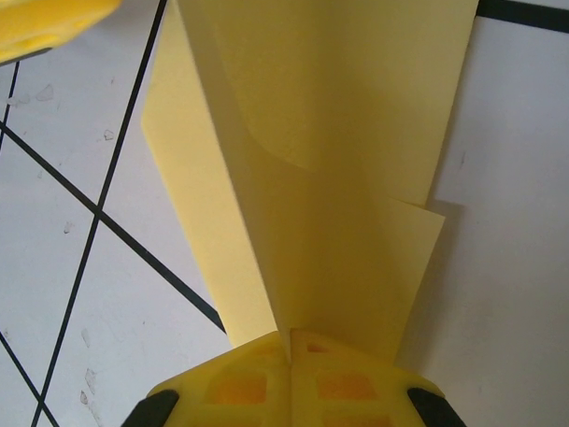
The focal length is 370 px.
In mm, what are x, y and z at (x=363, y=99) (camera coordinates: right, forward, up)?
(19, 86, 27)

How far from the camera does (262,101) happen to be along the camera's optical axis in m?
0.10

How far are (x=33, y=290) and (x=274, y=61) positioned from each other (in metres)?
0.16

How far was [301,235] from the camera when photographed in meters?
0.10

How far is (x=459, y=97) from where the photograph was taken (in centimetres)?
7.8

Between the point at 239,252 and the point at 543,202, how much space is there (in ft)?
0.24

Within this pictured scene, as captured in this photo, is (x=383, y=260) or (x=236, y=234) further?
(x=236, y=234)

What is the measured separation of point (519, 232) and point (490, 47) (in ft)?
0.12

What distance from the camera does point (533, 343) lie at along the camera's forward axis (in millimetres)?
71

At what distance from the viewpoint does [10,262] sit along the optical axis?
0.19m

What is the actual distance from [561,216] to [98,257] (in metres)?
0.15

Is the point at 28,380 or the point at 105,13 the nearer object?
the point at 105,13

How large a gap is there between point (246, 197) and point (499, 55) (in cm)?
6.9

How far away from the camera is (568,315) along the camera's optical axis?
6.8 centimetres

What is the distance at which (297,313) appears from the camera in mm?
97

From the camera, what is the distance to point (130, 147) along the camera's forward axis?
137mm

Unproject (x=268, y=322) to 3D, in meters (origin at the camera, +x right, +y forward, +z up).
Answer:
(-0.004, 0.103, -0.030)

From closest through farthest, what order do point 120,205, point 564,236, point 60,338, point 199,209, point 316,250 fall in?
point 564,236
point 316,250
point 199,209
point 120,205
point 60,338

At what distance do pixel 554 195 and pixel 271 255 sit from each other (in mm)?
65

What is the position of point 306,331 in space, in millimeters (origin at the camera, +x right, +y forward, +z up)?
(6, 94, -30)

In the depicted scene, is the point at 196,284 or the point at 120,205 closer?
the point at 196,284

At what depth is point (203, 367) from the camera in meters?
0.07

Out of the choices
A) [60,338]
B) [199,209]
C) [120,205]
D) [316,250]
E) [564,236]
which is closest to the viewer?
[564,236]
